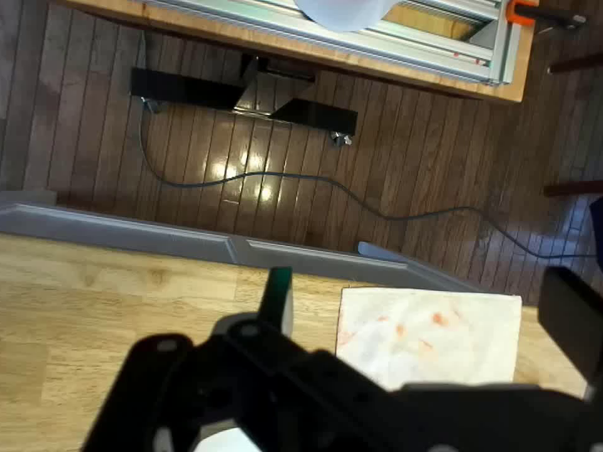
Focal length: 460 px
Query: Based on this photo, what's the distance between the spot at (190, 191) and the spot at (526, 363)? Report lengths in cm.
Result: 103.6
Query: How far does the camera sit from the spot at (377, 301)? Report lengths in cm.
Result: 57.3
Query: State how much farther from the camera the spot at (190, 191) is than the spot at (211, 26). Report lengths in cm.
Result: 80.6
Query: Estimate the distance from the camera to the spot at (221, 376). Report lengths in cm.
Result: 11.3
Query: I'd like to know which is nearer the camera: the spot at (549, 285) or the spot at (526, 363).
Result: spot at (549, 285)
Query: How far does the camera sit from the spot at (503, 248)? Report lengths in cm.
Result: 163.9
